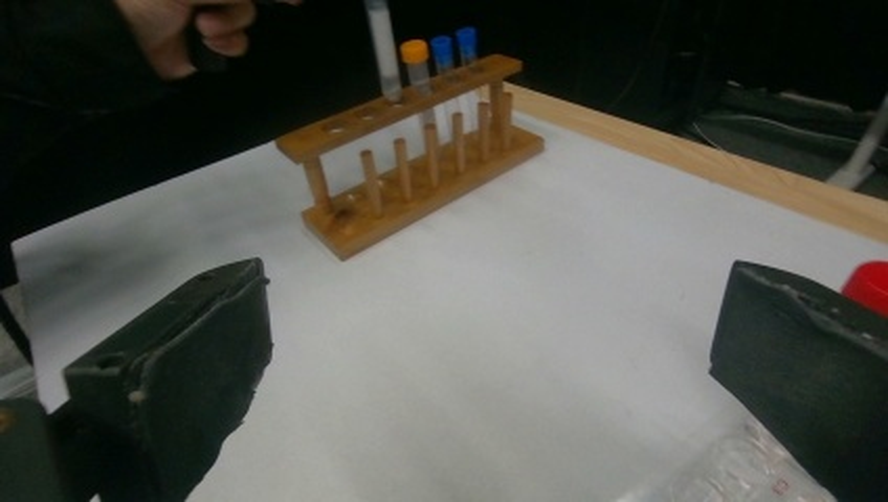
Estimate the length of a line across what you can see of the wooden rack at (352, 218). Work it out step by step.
Physical span ≈ 19.2 cm
Edges: (313, 197), (510, 121)
Span in pixels = √((510 - 313)² + (197 - 121)²) = 211 px
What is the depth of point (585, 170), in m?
0.434
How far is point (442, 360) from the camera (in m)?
0.282
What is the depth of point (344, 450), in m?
0.243
